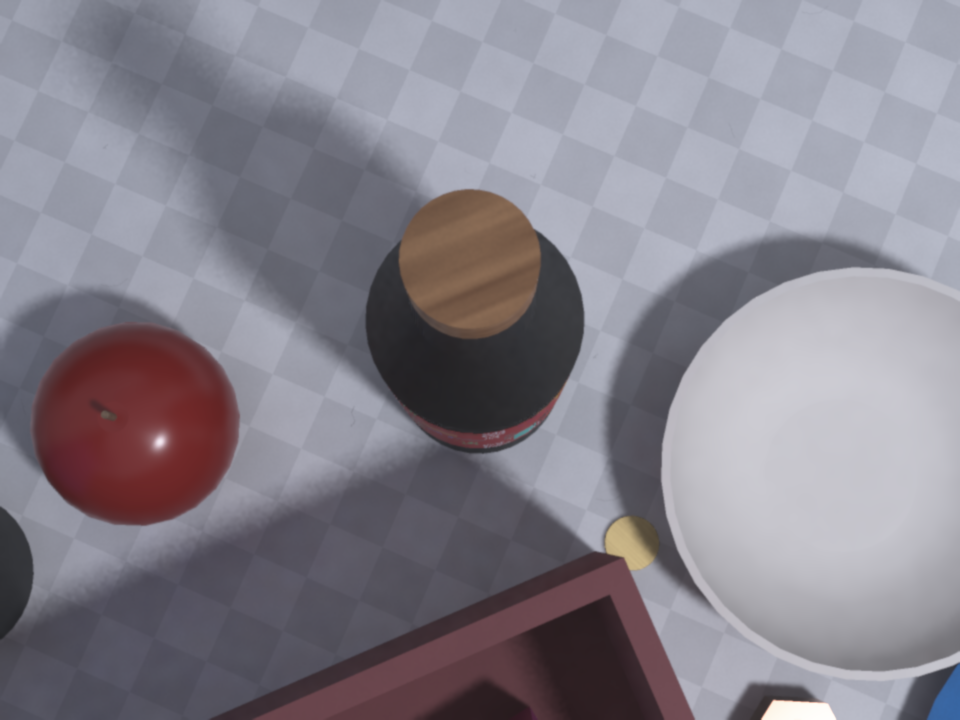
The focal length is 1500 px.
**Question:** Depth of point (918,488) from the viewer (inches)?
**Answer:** 21.2 in

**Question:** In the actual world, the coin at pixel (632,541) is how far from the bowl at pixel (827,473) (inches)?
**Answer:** 2.9 in

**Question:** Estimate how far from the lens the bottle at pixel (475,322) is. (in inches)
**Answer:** 12.5 in

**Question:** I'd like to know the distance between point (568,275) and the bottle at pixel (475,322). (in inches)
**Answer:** 3.6 in

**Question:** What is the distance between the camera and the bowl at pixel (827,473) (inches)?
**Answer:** 21.2 in

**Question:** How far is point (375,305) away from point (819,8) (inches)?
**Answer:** 9.9 in

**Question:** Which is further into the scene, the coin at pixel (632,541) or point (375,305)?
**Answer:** The coin at pixel (632,541)

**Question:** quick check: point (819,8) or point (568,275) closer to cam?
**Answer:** Point (568,275)

